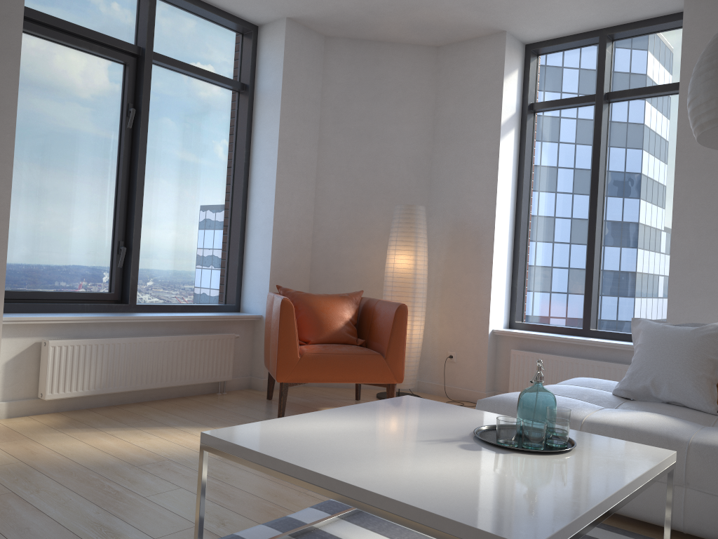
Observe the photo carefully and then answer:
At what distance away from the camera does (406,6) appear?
4667mm

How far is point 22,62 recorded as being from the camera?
394 centimetres

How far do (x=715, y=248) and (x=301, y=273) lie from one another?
120 inches

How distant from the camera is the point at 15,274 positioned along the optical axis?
3955mm

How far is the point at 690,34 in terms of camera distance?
4.11 m

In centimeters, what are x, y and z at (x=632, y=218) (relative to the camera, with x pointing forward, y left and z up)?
(474, -208, 39)

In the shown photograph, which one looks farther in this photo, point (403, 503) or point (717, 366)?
point (717, 366)

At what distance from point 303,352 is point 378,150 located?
7.03ft

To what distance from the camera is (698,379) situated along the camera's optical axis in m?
2.90

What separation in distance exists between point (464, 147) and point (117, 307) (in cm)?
299

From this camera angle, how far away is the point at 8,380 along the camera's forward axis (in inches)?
144

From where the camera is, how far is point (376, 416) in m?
2.28

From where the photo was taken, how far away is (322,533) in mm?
2262

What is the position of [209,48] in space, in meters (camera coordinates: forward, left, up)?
(5.00, 1.20, 1.77)

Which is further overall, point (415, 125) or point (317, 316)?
point (415, 125)

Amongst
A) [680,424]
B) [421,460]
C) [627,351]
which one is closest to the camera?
[421,460]

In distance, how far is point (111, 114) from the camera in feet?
14.4

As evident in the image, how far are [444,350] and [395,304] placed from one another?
1.17 m

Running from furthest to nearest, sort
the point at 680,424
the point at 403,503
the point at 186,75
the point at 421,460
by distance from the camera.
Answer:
the point at 186,75, the point at 680,424, the point at 421,460, the point at 403,503

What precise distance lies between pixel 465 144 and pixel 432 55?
876mm

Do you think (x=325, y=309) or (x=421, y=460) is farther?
(x=325, y=309)

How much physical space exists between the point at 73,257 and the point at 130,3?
188 centimetres

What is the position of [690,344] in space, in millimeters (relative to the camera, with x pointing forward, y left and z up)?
(2996, -1596, -360)
